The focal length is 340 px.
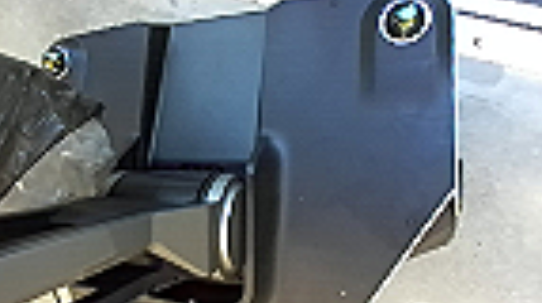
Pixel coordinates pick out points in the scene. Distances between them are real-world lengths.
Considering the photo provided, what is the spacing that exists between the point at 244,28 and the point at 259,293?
0.364m

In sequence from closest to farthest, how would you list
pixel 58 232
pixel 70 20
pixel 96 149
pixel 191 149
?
pixel 58 232 < pixel 96 149 < pixel 191 149 < pixel 70 20

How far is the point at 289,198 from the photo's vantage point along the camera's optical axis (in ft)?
1.348

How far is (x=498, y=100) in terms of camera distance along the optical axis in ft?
2.012

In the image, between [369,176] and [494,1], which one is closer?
[369,176]

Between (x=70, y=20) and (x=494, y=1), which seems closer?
(x=494, y=1)

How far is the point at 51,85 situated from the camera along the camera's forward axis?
1.001 ft

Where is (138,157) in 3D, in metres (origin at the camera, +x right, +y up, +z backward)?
(-0.209, -0.009, -0.532)

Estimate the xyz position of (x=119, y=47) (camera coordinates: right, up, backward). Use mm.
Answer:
(-247, 170, -551)

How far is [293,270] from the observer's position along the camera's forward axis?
39.9 cm

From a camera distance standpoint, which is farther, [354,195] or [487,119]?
[487,119]

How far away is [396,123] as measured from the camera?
395mm

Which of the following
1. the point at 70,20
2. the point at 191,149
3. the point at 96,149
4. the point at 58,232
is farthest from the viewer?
the point at 70,20

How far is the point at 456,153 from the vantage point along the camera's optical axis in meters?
0.375

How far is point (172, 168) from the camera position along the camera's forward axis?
21.16 inches

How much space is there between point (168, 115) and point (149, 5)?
1.259 feet

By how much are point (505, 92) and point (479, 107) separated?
1.83 inches

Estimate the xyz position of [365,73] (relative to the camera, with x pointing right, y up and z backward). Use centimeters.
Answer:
(11.1, 9.2, -41.2)

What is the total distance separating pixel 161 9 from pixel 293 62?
482 millimetres

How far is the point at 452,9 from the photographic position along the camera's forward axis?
392 millimetres

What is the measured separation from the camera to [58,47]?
1.830 feet

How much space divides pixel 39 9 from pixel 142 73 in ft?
1.877

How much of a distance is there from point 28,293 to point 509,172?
69.2 centimetres
